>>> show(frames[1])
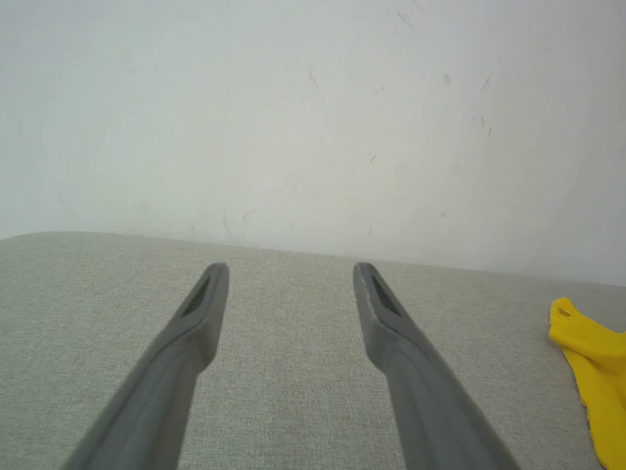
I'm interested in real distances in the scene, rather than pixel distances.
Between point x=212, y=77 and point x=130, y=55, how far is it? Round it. about 12 centimetres
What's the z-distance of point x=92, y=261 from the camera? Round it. about 36 centimetres
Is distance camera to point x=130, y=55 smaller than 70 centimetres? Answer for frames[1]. yes
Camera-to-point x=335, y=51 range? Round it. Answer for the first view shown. about 46 centimetres
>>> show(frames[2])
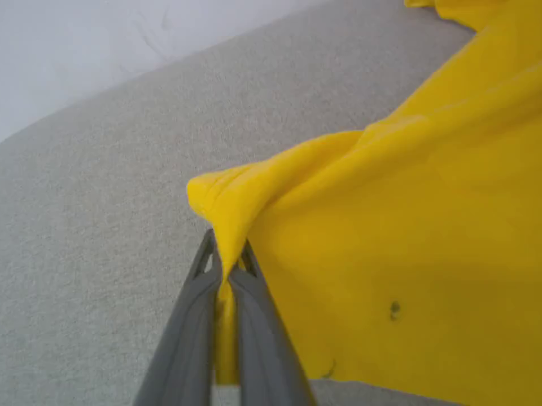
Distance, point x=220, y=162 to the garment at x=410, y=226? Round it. about 13 centimetres
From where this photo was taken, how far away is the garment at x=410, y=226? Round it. about 15 centimetres
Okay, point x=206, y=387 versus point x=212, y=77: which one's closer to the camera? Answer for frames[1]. point x=206, y=387
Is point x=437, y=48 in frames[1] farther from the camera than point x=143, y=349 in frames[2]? yes
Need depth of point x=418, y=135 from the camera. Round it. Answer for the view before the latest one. about 53 centimetres
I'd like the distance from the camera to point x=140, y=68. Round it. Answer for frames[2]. about 42 centimetres
